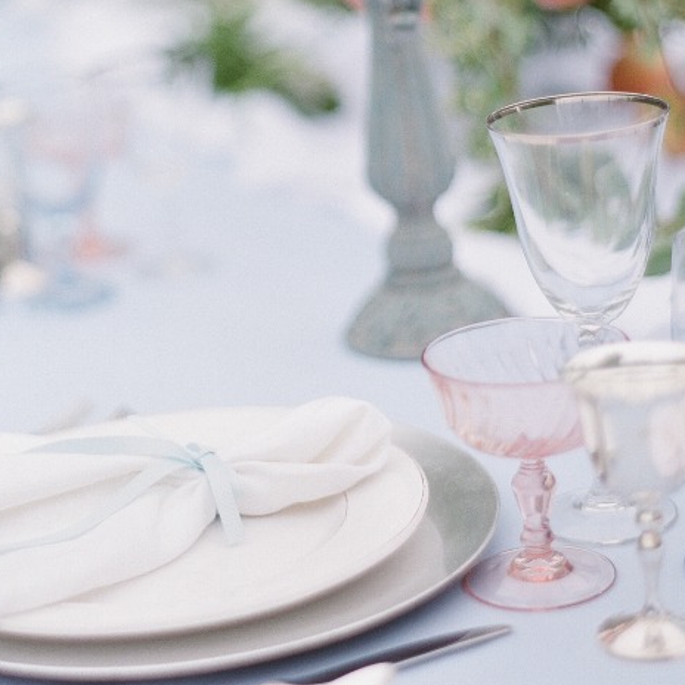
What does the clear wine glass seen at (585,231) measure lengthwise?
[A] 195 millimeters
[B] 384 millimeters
A
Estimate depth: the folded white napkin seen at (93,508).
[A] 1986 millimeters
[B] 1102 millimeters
B
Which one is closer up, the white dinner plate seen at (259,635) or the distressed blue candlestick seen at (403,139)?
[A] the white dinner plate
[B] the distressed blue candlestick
A
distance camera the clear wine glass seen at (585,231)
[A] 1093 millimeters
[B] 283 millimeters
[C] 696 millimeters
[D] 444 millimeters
A
